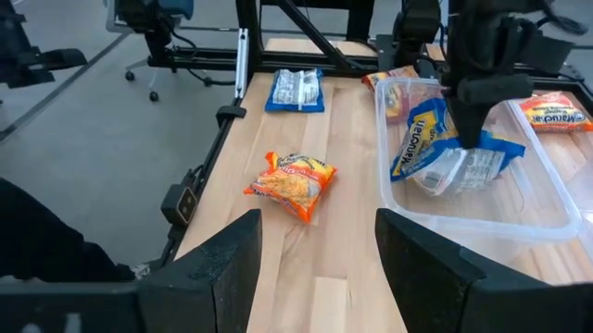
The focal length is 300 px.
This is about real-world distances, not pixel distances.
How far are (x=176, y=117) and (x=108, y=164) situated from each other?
0.509m

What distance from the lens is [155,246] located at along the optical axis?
4.607 ft

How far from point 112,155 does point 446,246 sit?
2.064m

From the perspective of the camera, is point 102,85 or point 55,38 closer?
point 102,85

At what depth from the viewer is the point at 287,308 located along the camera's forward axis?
14.92 inches

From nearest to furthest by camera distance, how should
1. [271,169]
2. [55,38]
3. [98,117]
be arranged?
[271,169]
[98,117]
[55,38]

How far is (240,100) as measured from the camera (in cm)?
67.1

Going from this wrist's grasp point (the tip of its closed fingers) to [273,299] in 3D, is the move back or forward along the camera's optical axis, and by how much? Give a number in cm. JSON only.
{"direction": "forward", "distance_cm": 27.8}

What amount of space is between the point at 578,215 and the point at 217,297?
39.2 centimetres

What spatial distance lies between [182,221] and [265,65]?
45.9cm

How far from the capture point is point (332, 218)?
0.465 meters

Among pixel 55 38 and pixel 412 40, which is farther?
pixel 55 38

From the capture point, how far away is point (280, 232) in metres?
0.450

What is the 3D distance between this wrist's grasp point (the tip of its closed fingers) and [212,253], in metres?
0.049

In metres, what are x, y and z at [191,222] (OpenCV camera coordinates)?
(-0.158, 0.082, 0.463)

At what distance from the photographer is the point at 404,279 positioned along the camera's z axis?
0.085 metres

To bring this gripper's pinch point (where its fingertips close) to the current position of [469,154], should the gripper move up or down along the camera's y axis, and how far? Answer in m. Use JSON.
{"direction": "up", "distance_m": 0.038}

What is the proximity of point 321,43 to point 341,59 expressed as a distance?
0.062 m

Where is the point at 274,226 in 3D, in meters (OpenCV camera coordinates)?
(-0.029, 0.087, 0.458)

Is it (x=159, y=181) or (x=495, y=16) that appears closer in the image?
(x=495, y=16)

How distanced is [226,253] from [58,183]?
6.730 ft

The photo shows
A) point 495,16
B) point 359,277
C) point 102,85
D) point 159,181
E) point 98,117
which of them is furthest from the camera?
point 102,85

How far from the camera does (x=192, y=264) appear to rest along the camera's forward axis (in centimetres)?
6.5

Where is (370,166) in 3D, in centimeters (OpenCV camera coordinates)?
(13.4, -0.3, 53.4)

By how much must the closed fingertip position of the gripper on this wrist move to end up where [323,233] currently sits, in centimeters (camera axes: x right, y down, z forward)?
(3.3, 7.8, 33.9)

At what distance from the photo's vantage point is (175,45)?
78.8cm

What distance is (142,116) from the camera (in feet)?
6.713
